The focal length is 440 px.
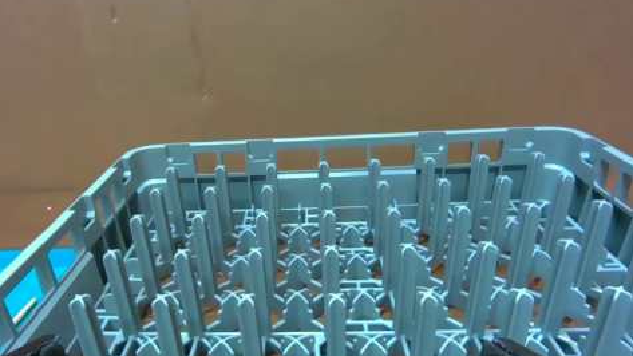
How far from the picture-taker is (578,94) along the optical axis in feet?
1.934

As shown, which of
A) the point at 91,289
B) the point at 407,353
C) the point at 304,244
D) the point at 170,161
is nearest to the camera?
the point at 407,353

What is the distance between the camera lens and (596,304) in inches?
14.38

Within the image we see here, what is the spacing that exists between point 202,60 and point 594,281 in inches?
19.03

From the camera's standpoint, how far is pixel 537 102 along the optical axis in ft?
1.941

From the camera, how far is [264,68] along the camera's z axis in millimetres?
566

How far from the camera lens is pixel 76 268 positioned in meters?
0.334

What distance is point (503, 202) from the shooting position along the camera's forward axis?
1.467ft

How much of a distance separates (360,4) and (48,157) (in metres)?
0.483

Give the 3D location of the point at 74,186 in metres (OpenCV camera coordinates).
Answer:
(-0.366, 0.013, 0.621)

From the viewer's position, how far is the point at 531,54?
1.868 feet

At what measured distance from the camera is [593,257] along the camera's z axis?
0.400 meters

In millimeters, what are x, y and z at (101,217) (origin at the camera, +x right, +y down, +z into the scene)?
(-208, 38, 399)

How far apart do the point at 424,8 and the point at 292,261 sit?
1.150ft

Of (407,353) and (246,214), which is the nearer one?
(407,353)

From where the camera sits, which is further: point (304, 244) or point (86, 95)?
point (86, 95)

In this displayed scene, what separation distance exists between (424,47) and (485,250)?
34.2 centimetres

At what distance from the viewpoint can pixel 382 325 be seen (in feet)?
1.090

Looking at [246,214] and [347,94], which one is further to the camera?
[347,94]

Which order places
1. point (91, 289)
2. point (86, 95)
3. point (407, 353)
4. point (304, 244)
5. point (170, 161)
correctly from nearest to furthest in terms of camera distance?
point (407, 353) < point (91, 289) < point (304, 244) < point (170, 161) < point (86, 95)

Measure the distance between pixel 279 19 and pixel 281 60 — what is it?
0.050 meters

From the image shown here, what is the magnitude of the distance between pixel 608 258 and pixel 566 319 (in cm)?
10.1

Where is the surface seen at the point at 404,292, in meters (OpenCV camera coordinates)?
(0.061, 0.080, 0.307)
